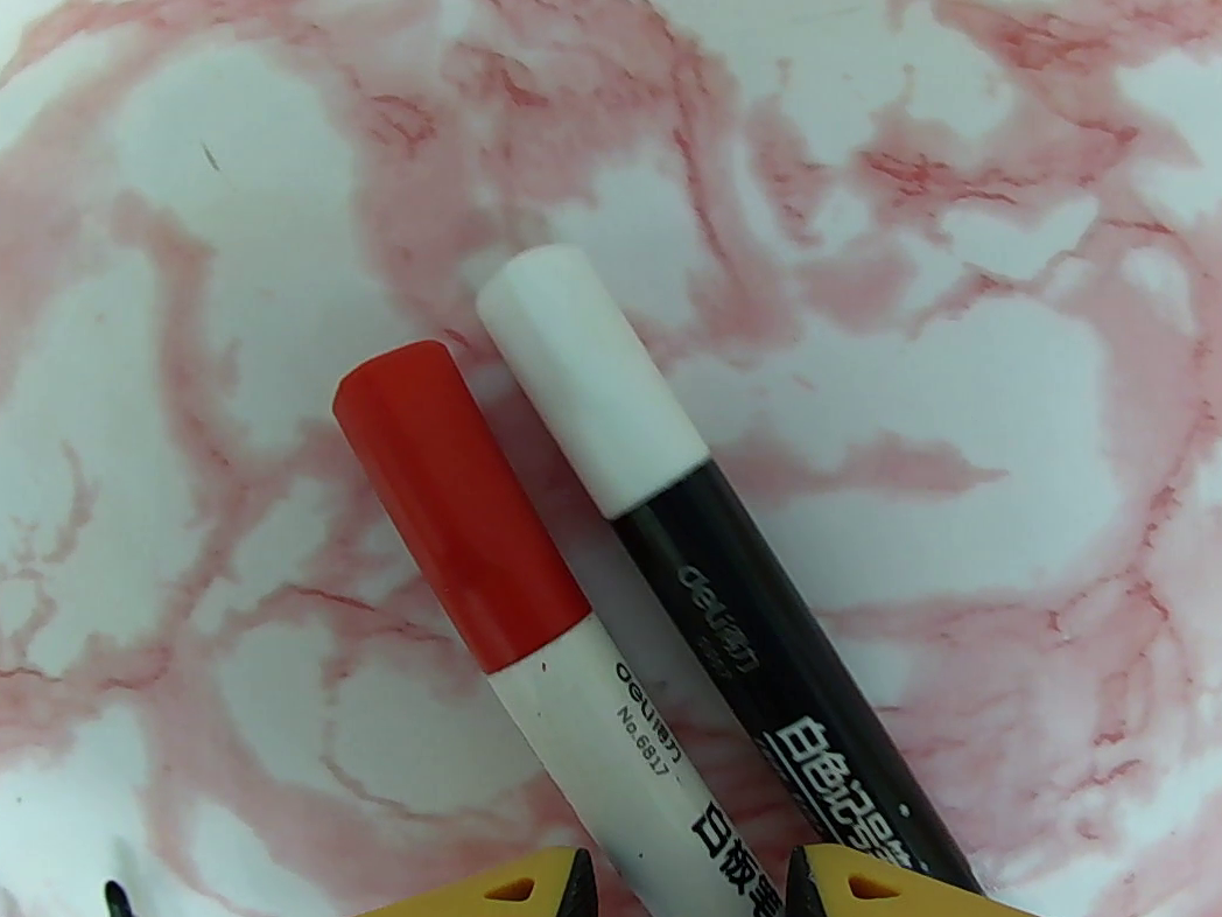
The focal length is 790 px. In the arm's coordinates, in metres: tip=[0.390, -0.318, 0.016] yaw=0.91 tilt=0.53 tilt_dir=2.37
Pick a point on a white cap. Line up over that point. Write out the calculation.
White cap: pixel (573, 350)
Spot straight below the gripper: (646, 852)
Error right in the image ≈ -0.008 m
Error up in the image ≈ 0.061 m
Image right, in the arm's axes = (cos(yaw), sin(yaw)) = (cos(0.91), sin(0.91)) = (0.614, 0.790)
Image up, in the arm's axes = (-sin(yaw), cos(yaw)) = (-0.790, 0.614)
Move = error right · image right + error up · image up = -0.008 · (0.614, 0.790) + 0.061 · (-0.790, 0.614) = (-0.053, 0.031) m
New position = tip + move = (0.390, -0.318) + (-0.053, 0.031) = (0.337, -0.287) m
Length of the move = √((-0.053)² + 0.031²) = 0.061 m
Lined up to begin with (within 0.02 m)? 0.061 ≥ 0.02, so no
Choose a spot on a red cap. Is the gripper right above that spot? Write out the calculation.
Red cap: pixel (407, 412)
Spot straight below the gripper: (646, 852)
Error right in the image ≈ -0.027 m
Error up in the image ≈ 0.054 m
Image right, in the arm's axes = (cos(yaw), sin(yaw)) = (cos(0.91), sin(0.91)) = (0.614, 0.790)
Image up, in the arm's axes = (-sin(yaw), cos(yaw)) = (-0.790, 0.614)
Move = error right · image right + error up · image up = -0.027 · (0.614, 0.790) + 0.054 · (-0.790, 0.614) = (-0.059, 0.012) m
New position = tip + move = (0.390, -0.318) + (-0.059, 0.012) = (0.331, -0.306) m
Length of the move = √((-0.059)² + 0.012²) = 0.060 m
Lined up (within 0.02 m)? 0.060 ≥ 0.02, so no
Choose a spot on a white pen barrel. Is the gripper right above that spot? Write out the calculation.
White pen barrel: pixel (577, 702)
Spot straight below the gripper: (646, 852)
Error right in the image ≈ -0.007 m
Error up in the image ≈ 0.021 m
Image right, in the arm's axes = (cos(yaw), sin(yaw)) = (cos(0.91), sin(0.91)) = (0.614, 0.790)
Image up, in the arm's axes = (-sin(yaw), cos(yaw)) = (-0.790, 0.614)
Move = error right · image right + error up · image up = -0.007 · (0.614, 0.790) + 0.021 · (-0.790, 0.614) = (-0.021, 0.007) m
New position = tip + move = (0.390, -0.318) + (-0.021, 0.007) = (0.369, -0.311) m
Length of the move = √((-0.021)² + 0.007²) = 0.022 m
Lined up (within 0.02 m)? 0.022 ≥ 0.02, so no
